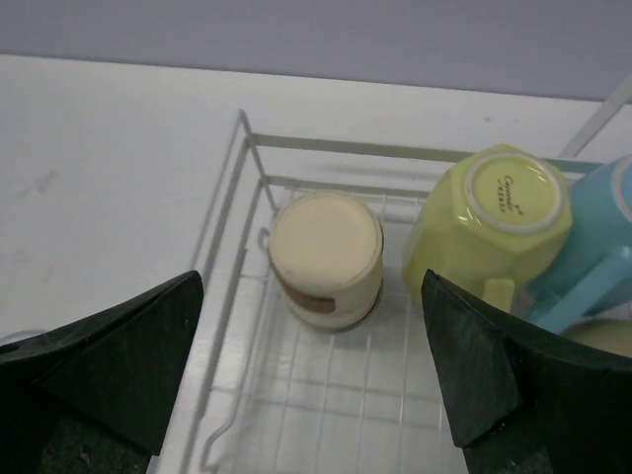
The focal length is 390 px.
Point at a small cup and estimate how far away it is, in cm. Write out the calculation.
Position in the image: (326, 246)
Edges: (270, 260), (381, 260)
Size in pixels = 381 - 270 = 111 px
Actual size ≈ 6.2 cm
Distance = focal length · actual size / size in pixels = 390 · 6.2 / 111 = 21.8 cm
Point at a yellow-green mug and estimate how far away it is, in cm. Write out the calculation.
Position in the image: (495, 221)
Edges: (426, 203), (548, 264)
Size in pixels = √((548 - 426)² + (264 - 203)²) = 136 px
Actual size ≈ 7.0 cm
Distance = focal length · actual size / size in pixels = 390 · 7.0 / 136 = 20.1 cm
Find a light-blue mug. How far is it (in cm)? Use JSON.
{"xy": [587, 280], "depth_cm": 21.2}
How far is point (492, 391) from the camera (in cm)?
8.7
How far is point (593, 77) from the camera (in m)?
0.389
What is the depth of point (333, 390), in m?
0.302
